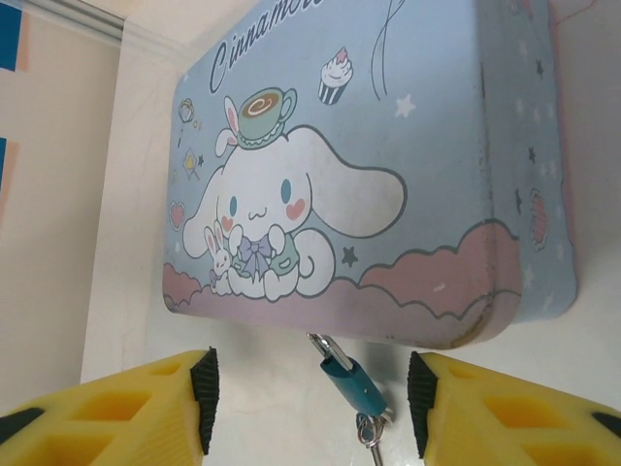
the key seen at <370, 426> forward distance from tips along the tool axis: 5 cm
gripper move toward the teal padlock seen at <343, 371>: right: 1 cm; down: 5 cm; forward: 5 cm
the key seen at <370, 426> in-plane gripper correction: right: 3 cm; down: 9 cm
